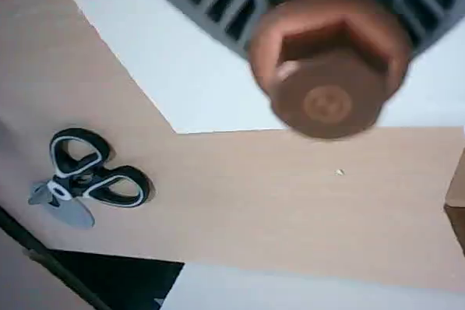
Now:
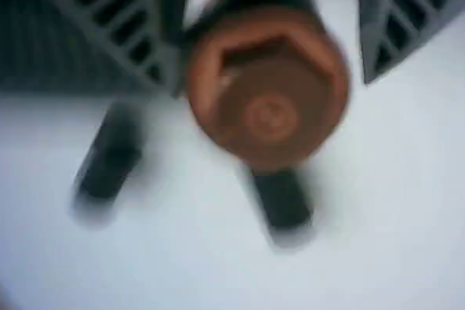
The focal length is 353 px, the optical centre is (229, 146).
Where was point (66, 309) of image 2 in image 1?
out of view
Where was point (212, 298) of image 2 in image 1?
out of view
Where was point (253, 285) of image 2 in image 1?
out of view
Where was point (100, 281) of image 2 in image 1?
out of view
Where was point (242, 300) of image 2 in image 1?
out of view
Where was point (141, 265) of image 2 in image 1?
out of view
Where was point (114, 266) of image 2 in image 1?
out of view
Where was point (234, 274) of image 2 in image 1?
out of view
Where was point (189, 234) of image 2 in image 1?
out of view
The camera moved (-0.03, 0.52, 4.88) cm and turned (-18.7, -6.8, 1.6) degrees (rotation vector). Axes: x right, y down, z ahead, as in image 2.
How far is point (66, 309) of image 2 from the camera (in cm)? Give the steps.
Same point in image 1: out of view, so can't triangulate
Depth by eye ≈ 17.1 cm
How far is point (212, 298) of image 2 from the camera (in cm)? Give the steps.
Same point in image 1: out of view, so can't triangulate
Depth by eye ≈ 19.8 cm
